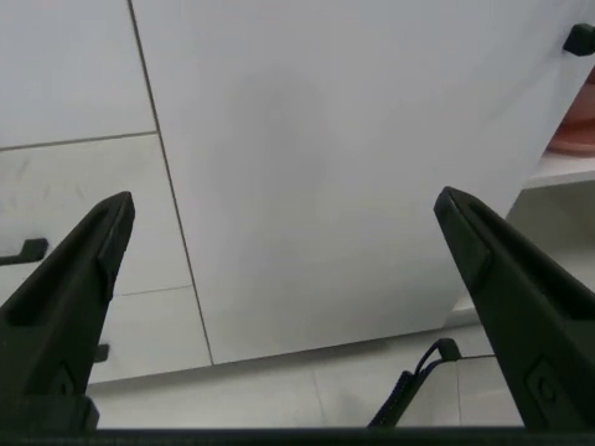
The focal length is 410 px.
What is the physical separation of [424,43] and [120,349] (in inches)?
19.19

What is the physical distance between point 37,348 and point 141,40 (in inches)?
9.93

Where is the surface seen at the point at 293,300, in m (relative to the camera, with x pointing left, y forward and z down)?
(0.006, 0.516, 0.099)

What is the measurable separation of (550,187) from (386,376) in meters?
0.534

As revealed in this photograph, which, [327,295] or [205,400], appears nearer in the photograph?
[327,295]

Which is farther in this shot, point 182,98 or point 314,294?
point 314,294

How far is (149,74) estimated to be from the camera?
28.3cm

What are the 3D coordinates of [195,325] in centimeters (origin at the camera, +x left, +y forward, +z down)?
(13.0, 50.4, 13.0)

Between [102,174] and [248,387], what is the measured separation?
0.492 m

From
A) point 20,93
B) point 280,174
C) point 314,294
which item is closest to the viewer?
point 20,93

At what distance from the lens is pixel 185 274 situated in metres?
0.436

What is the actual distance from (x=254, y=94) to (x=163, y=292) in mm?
255

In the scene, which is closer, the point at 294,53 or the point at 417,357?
the point at 294,53

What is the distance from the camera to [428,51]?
32.8cm

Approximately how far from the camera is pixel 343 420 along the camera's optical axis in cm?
67.1

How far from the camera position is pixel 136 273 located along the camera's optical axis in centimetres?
41.9

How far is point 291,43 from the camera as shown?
0.963 ft

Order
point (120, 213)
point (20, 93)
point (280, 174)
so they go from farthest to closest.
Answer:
point (280, 174) > point (20, 93) > point (120, 213)

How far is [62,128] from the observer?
0.294 metres

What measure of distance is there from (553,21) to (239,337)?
0.471m

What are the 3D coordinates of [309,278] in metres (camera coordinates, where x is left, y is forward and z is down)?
(-0.013, 0.491, 0.067)

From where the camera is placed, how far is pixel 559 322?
87mm

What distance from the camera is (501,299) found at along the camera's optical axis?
10.6 cm
